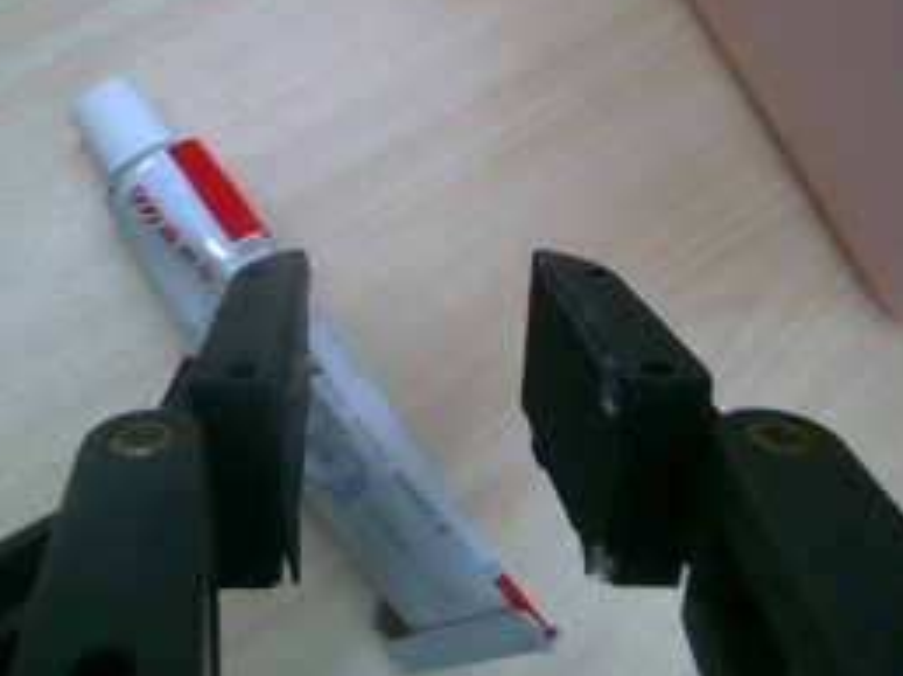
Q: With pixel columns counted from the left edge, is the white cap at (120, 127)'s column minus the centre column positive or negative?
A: negative
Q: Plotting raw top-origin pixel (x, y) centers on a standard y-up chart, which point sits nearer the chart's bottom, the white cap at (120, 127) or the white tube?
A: the white cap
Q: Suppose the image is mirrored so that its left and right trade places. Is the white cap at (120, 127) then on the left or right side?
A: right
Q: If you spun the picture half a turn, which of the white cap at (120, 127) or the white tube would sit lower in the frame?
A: the white cap
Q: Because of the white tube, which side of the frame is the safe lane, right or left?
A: right
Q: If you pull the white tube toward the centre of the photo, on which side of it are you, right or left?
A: right
